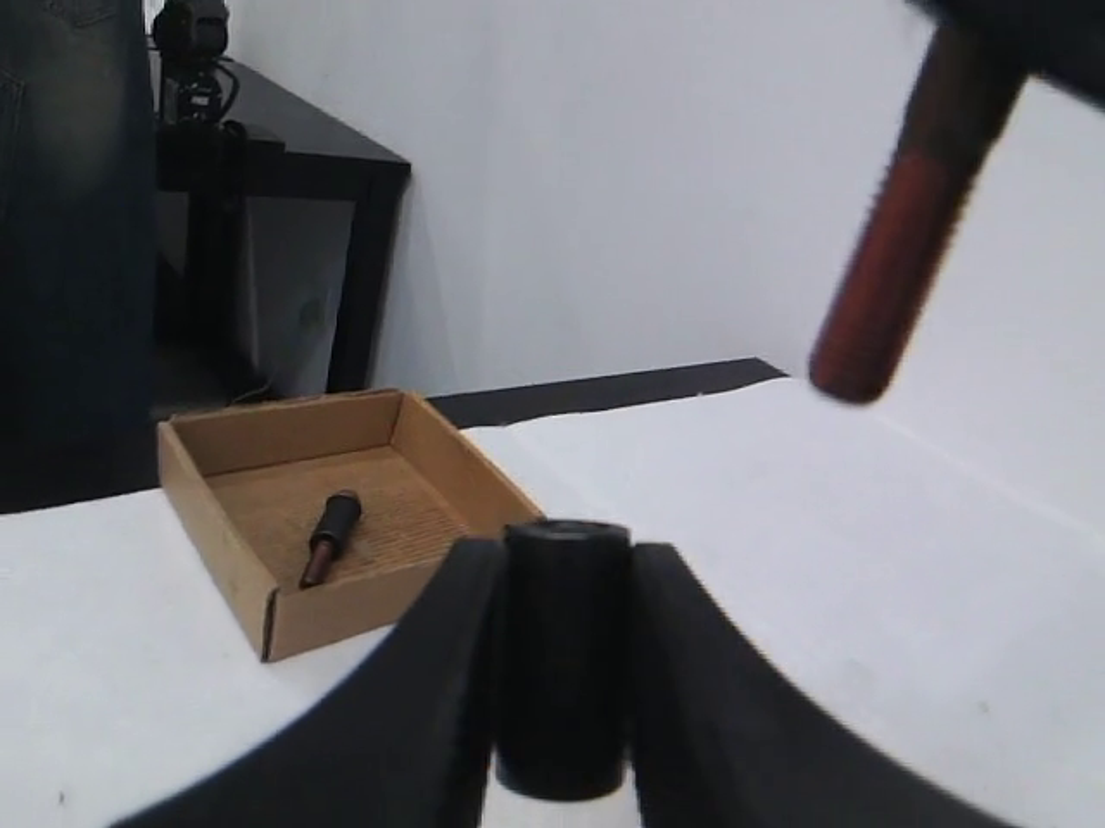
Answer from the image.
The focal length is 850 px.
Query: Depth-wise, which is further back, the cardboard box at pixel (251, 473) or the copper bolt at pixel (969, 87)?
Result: cardboard box
